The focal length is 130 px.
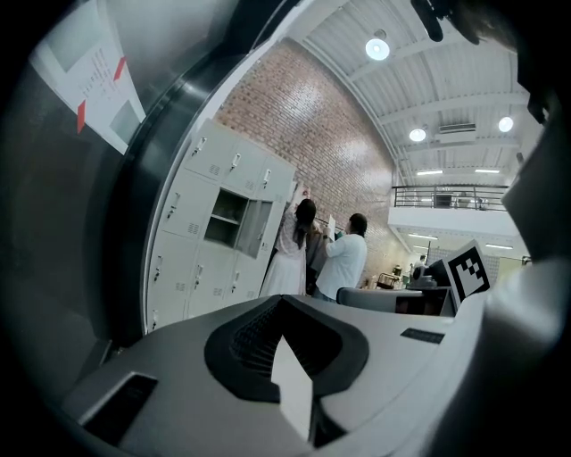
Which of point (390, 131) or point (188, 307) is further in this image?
point (390, 131)

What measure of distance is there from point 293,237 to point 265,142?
1181 mm

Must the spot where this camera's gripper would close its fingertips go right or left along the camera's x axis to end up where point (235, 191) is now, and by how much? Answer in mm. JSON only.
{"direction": "left", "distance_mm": 369}

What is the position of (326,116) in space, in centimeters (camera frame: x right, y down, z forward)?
(77.5, -204.2, 201.6)

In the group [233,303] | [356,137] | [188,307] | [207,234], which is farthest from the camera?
[356,137]

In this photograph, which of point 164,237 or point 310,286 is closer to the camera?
point 164,237

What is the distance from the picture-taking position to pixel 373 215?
3.36 metres

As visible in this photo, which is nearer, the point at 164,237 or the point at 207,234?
the point at 164,237

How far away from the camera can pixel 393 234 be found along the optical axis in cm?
497.7

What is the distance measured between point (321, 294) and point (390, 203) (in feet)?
16.57

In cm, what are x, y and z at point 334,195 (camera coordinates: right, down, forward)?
(87.8, -54.5, 225.1)

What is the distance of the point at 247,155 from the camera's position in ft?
3.21

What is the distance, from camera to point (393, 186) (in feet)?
14.26

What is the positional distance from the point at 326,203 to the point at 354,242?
3.578 ft

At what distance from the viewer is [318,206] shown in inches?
80.93

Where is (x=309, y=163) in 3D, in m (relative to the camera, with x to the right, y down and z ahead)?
(0.370, -0.936, 1.869)

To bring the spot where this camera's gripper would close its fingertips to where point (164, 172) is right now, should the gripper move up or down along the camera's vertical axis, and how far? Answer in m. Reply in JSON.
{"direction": "up", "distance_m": 0.347}

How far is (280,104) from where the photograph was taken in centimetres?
150.5

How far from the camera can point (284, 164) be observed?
117.1 cm

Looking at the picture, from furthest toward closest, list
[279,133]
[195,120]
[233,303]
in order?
1. [279,133]
2. [233,303]
3. [195,120]

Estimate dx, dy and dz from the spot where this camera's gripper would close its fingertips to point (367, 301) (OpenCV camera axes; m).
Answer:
(0.088, 0.033, 0.019)

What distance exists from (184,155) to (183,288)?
93.8 cm

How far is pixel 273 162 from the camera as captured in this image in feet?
3.64

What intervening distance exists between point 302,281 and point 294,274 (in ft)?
0.52

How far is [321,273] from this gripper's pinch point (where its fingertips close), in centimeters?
137.0

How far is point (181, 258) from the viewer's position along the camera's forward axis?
784 mm

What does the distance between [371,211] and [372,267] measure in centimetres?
181.4
